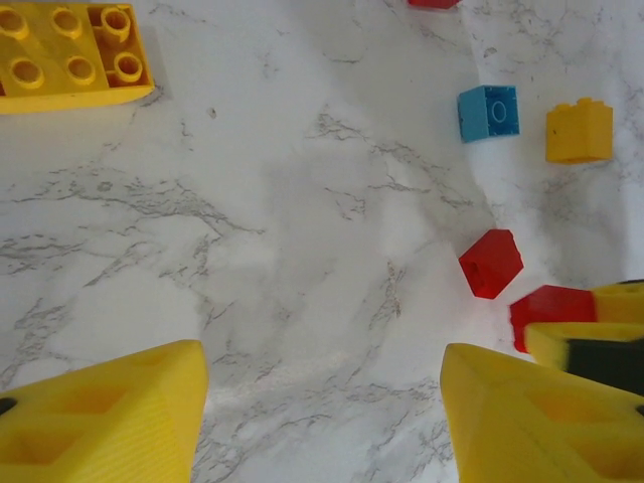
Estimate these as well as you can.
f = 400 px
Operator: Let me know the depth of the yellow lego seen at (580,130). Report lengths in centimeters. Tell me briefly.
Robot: The depth of the yellow lego seen at (580,130) is 28.3cm.
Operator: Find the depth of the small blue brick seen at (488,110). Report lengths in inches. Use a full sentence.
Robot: In camera coordinates, the small blue brick seen at (488,110) has a depth of 9.6in.
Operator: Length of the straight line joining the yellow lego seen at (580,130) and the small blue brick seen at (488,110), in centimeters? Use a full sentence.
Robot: A string stretched from the yellow lego seen at (580,130) to the small blue brick seen at (488,110) would measure 9.3cm.
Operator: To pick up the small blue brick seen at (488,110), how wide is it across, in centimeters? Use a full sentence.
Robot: For the small blue brick seen at (488,110), the width is 3.7cm.
